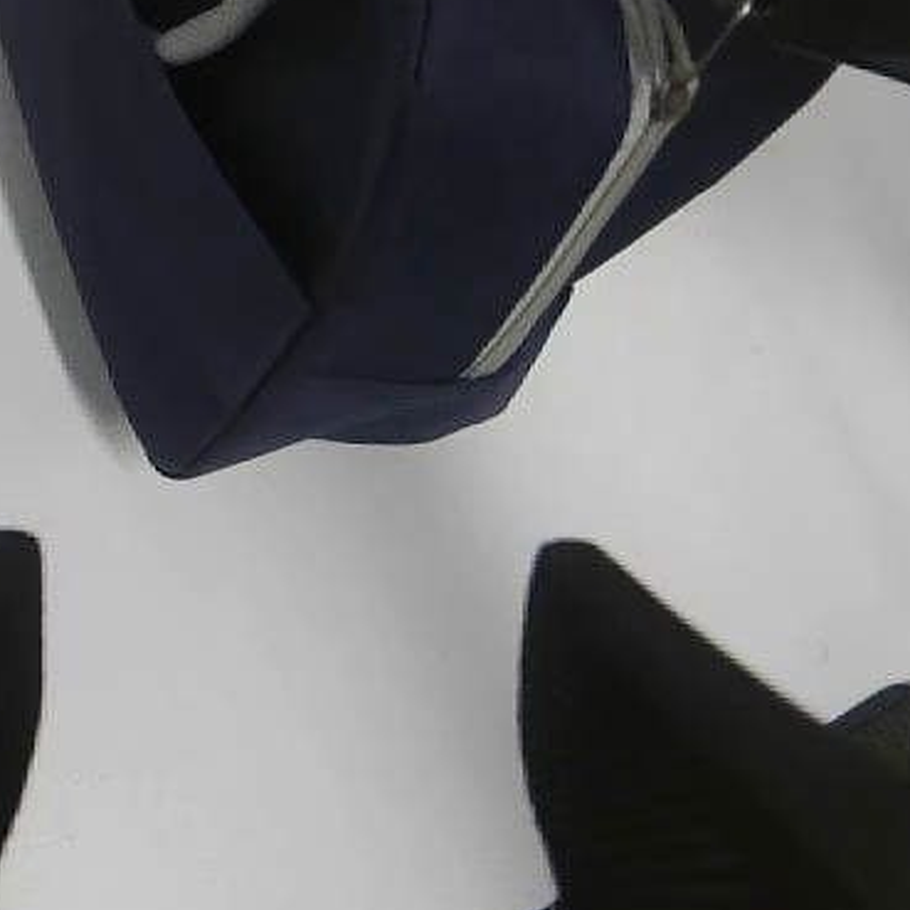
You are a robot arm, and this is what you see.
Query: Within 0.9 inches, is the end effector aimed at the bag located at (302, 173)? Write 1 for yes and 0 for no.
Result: 1
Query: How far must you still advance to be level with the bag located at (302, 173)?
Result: 183 millimeters
